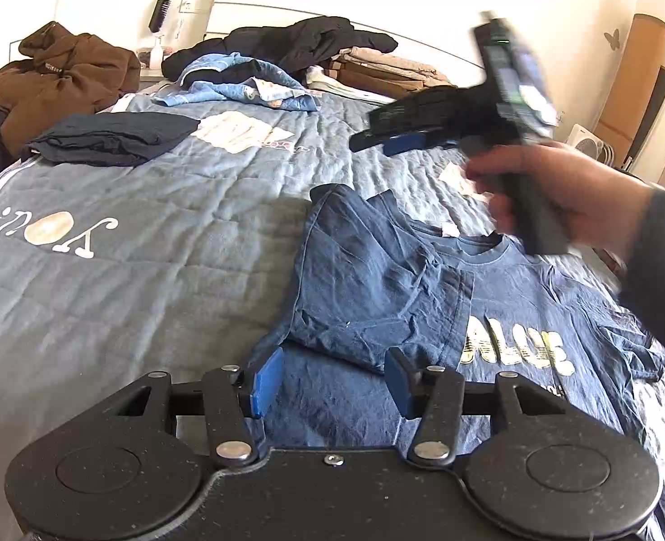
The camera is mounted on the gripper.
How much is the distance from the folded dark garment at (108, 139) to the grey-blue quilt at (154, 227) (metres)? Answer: Roughly 0.235m in a straight line.
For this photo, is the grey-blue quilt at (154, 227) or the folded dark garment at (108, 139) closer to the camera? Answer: The grey-blue quilt is closer to the camera.
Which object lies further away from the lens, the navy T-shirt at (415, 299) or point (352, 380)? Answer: The more distant is the navy T-shirt at (415, 299).
